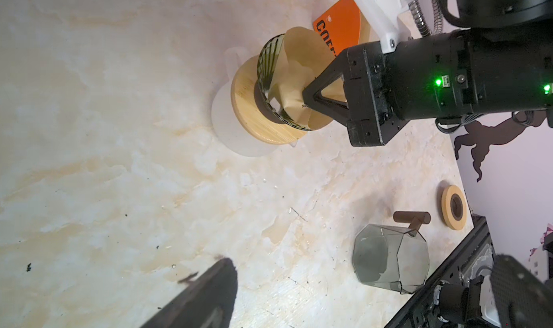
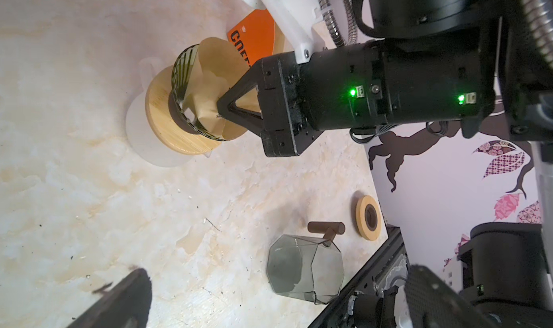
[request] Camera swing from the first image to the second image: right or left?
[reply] Right
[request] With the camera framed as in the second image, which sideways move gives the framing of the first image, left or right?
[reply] Left
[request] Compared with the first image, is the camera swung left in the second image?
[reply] No
